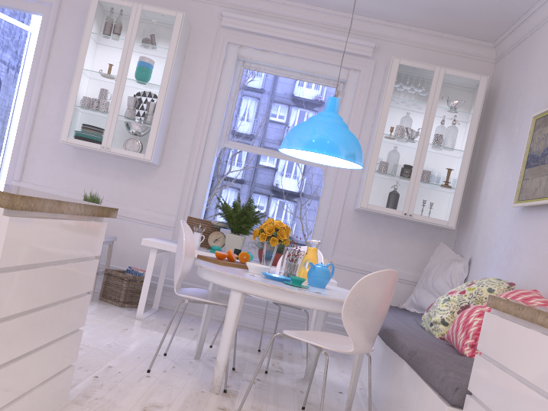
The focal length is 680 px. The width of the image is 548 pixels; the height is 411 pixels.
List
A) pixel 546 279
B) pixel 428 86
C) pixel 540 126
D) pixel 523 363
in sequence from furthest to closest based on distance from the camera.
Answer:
pixel 428 86
pixel 540 126
pixel 546 279
pixel 523 363

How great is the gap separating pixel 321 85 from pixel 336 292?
289 centimetres

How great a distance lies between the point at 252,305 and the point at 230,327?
99.9 inches

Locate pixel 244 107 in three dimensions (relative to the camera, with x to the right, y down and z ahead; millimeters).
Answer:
(-271, -910, 6316)

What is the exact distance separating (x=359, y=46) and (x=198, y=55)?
1.45 m

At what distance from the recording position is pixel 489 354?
7.88 ft

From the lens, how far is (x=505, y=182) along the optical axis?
198 inches

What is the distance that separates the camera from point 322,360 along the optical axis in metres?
5.19

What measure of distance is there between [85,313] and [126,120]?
3.19 m

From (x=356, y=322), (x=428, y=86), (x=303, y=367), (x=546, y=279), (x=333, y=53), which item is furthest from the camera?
(x=333, y=53)

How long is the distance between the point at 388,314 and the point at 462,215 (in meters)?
1.60

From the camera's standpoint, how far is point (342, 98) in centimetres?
619

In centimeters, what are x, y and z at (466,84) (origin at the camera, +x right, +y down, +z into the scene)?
(161, -101, 574)

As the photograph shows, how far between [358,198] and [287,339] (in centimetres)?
137

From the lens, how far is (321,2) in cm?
600

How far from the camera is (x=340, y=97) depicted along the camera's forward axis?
6288 mm

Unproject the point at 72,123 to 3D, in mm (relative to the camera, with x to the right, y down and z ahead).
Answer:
(-1729, -703, 5788)

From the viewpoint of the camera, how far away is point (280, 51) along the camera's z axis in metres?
6.18

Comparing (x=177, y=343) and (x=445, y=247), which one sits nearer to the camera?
(x=177, y=343)

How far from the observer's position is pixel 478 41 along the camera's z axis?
608 centimetres

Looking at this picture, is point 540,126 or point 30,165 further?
point 30,165

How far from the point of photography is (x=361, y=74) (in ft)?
20.2
